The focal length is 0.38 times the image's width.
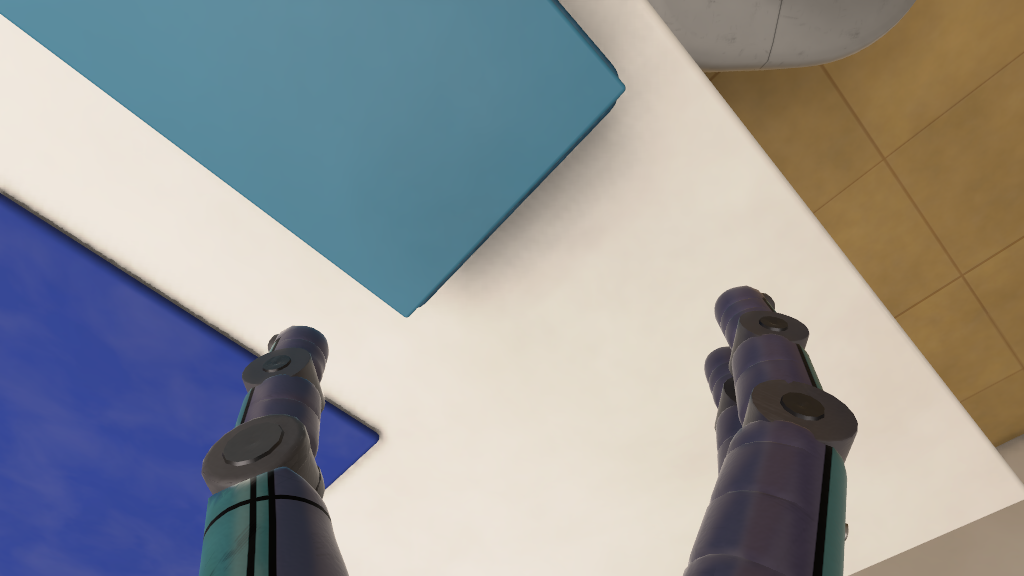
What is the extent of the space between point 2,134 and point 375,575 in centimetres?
37.5

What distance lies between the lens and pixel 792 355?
6.4 centimetres

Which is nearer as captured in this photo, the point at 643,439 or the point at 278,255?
the point at 278,255

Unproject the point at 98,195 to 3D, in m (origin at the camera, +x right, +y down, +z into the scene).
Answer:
(-0.211, -0.047, 0.210)

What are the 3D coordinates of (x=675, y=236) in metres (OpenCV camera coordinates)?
(0.084, -0.027, 0.212)

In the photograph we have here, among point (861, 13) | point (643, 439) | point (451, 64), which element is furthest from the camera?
point (861, 13)

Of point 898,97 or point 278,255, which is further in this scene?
point 898,97

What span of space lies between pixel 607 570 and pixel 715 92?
355 mm

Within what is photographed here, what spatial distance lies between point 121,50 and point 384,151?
0.273 feet

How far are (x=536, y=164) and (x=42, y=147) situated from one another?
9.70 inches

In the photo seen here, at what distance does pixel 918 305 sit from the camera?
41.05 inches

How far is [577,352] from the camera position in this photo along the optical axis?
24.5cm

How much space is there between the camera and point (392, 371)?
25.5 cm

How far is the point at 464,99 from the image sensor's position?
13.1 cm

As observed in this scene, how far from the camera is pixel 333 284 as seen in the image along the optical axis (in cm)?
22.9

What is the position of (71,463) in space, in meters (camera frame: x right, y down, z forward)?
(-0.307, 0.122, 0.287)

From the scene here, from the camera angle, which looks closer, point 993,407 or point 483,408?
point 483,408

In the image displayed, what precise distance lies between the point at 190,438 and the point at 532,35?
1.045ft

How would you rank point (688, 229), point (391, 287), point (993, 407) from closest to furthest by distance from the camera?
point (391, 287) → point (688, 229) → point (993, 407)

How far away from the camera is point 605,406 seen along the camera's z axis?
26.2cm

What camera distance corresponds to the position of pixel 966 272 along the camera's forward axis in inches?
39.40

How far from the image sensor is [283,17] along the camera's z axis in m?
0.12

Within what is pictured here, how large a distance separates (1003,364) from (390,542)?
162.8cm
